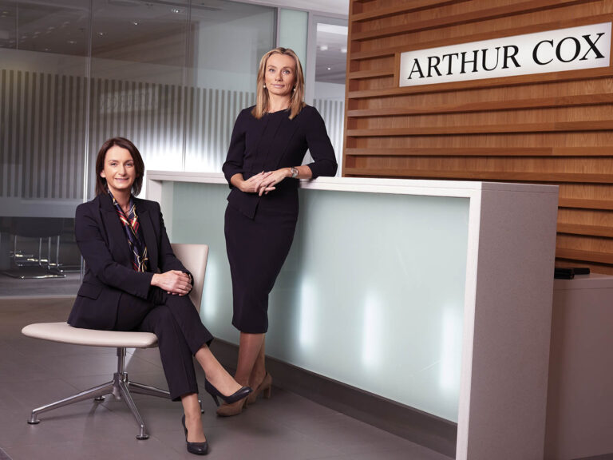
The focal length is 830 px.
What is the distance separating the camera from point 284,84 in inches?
158

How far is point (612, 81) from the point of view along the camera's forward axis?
4.20m

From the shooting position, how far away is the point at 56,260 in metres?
7.84

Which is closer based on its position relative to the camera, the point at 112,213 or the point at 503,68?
the point at 112,213

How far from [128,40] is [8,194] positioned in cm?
190

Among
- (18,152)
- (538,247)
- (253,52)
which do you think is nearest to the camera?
(538,247)

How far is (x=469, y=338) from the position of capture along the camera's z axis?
3143 millimetres

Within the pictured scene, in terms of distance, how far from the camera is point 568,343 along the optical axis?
138 inches

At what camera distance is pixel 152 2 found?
8.28 metres

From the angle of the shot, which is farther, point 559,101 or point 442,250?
point 559,101

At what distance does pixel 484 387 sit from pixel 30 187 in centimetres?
560

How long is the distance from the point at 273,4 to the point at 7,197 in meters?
3.55

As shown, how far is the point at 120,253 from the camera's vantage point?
3.74 meters

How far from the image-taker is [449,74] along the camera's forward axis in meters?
5.30

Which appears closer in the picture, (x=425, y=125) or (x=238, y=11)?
(x=425, y=125)

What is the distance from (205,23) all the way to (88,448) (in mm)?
6038

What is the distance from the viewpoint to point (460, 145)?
17.2 ft

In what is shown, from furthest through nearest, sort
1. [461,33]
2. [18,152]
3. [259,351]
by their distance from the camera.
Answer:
[18,152]
[461,33]
[259,351]

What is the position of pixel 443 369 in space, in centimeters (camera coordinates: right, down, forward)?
(56, 57, 339)

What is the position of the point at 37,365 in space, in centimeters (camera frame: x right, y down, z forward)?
(-159, 80, 489)

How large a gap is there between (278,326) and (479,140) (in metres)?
1.73

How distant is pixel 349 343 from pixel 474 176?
1.64 metres

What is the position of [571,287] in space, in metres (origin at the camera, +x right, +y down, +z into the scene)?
(1.13, 0.24, 3.52)
